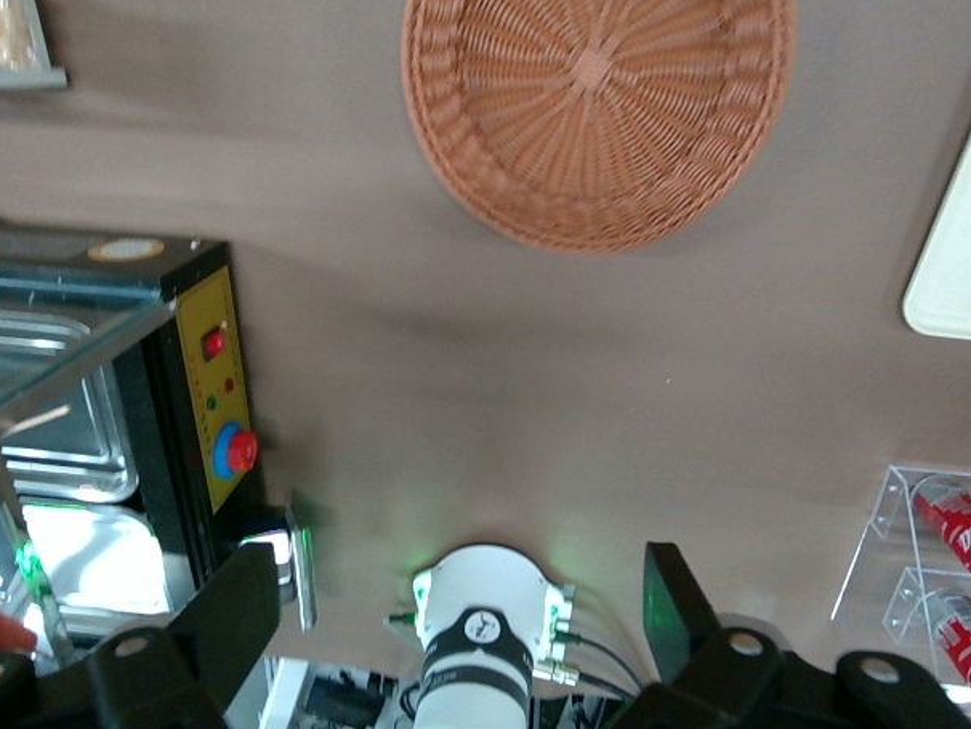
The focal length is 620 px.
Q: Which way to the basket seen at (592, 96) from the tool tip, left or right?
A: right
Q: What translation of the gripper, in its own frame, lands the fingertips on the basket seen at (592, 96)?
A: 0.081 meters to the right, 0.203 meters up, 0.390 meters forward.
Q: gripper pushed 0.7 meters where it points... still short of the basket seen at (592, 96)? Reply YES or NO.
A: NO.
